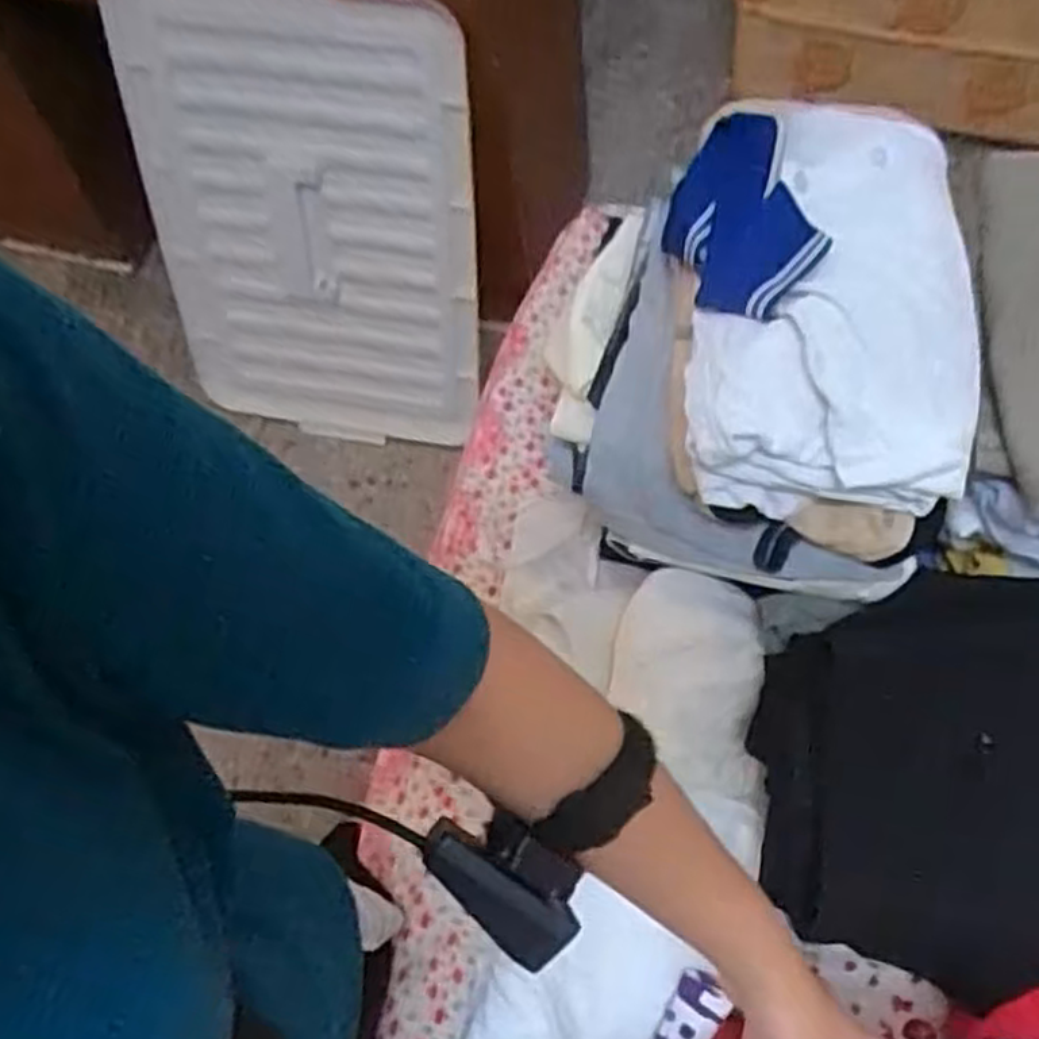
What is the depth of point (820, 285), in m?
0.554
